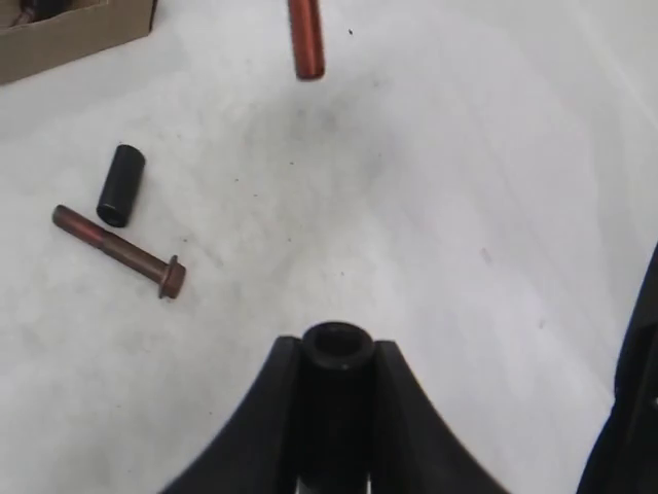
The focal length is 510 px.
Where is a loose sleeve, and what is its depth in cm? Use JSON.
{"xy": [119, 185], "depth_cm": 25.7}
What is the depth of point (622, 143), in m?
0.50
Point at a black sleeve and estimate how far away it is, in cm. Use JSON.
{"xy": [336, 360], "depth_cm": 10.0}
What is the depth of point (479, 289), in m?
0.35
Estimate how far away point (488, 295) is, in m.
0.36
